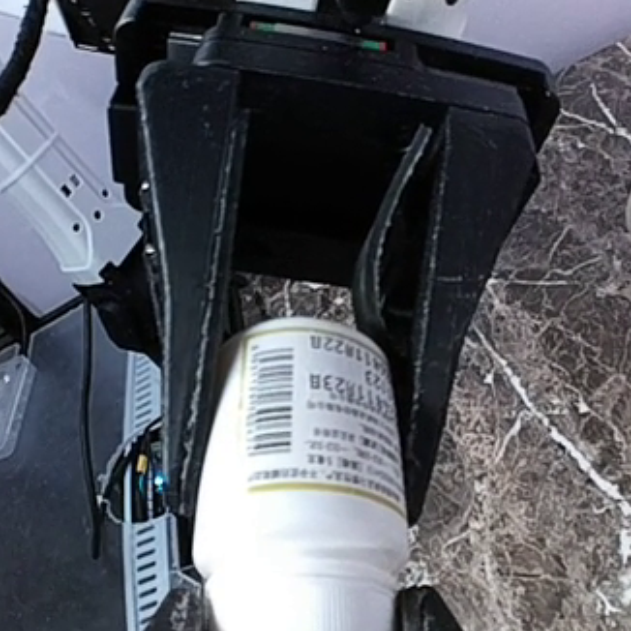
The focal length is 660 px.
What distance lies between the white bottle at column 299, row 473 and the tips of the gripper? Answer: 1.0 inches.
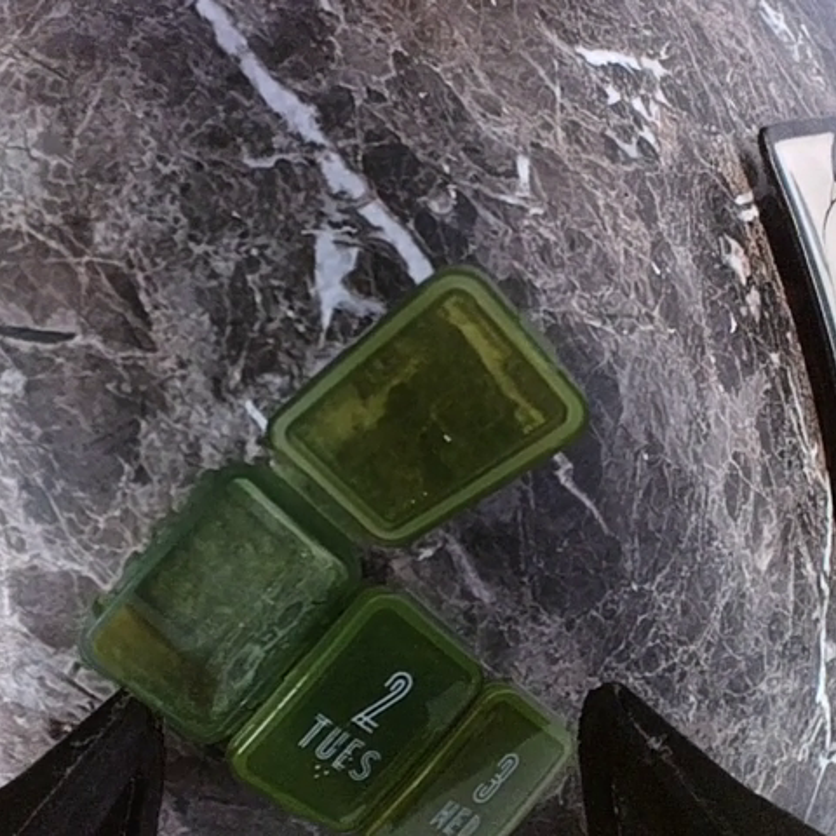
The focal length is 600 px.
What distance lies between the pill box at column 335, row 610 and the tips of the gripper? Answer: 0.9 inches.
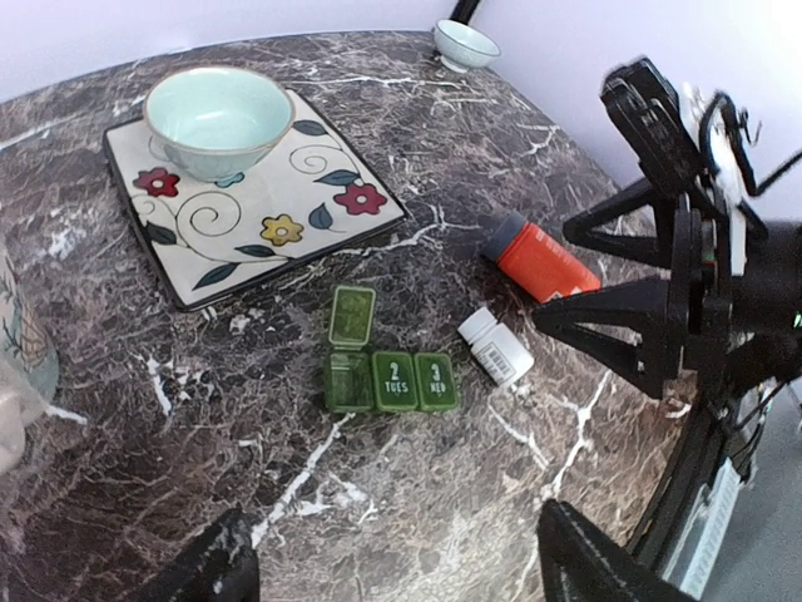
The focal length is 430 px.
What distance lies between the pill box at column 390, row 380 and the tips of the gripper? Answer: 7.1 inches.
